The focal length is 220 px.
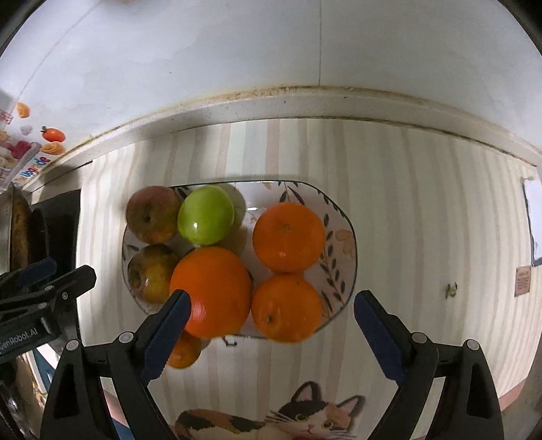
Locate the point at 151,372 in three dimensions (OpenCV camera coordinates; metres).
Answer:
(-0.046, 0.057, 0.058)

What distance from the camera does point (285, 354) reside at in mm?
209

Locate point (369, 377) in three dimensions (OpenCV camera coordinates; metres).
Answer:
(0.118, 0.185, 0.187)

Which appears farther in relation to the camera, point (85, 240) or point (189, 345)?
point (85, 240)

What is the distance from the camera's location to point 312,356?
20.4 cm

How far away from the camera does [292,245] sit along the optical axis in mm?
176

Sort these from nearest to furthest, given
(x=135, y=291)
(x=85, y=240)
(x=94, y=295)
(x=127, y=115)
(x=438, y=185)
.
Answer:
(x=135, y=291) → (x=438, y=185) → (x=127, y=115) → (x=94, y=295) → (x=85, y=240)

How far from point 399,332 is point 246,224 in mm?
189

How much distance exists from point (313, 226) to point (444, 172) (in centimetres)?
21.4

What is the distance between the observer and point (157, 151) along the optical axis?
0.937 feet

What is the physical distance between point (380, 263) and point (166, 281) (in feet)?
0.74

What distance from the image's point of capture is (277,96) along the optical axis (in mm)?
224

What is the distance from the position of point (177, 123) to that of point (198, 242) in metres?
0.18

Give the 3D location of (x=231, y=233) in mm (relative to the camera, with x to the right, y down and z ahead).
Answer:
(-43, 15, 236)

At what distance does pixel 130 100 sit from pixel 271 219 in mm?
249

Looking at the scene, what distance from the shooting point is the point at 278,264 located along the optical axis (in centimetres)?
18.0

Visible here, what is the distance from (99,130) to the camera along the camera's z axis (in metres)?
0.26

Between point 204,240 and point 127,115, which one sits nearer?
point 204,240

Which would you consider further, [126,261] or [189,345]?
[126,261]

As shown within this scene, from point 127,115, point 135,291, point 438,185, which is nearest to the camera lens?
point 135,291

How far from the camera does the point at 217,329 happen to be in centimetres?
15.9

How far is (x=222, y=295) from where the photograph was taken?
15.9 centimetres

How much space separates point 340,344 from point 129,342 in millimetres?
214
